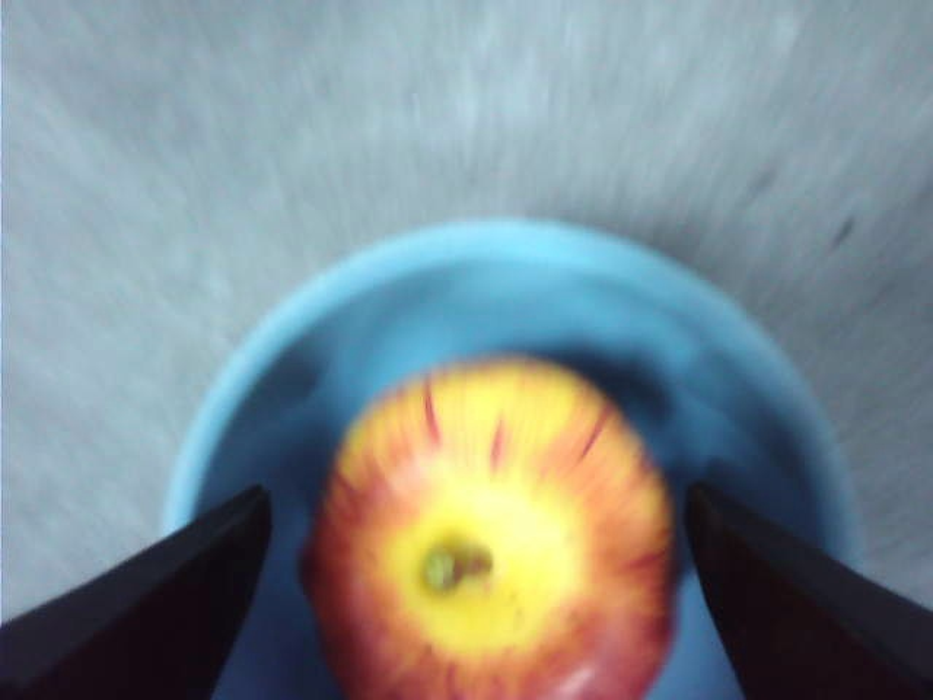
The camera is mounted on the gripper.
In the image, the apple is, relative to the bowl at pixel (x=723, y=411), on the left.
Sliding the apple over to the bowl at pixel (x=723, y=411) would move it in the image in this vertical direction: up.
